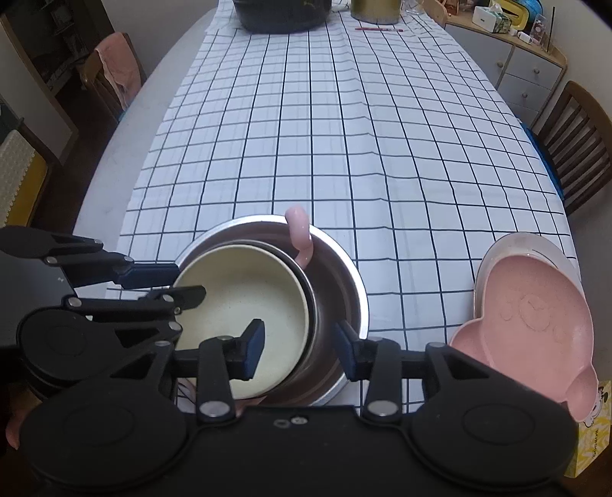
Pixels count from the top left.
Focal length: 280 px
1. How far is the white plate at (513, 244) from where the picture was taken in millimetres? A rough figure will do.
256 millimetres
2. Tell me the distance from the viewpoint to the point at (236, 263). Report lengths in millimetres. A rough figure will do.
181 millimetres
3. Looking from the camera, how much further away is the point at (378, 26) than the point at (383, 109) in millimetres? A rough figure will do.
142 millimetres
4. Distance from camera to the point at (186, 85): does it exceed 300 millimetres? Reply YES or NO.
YES
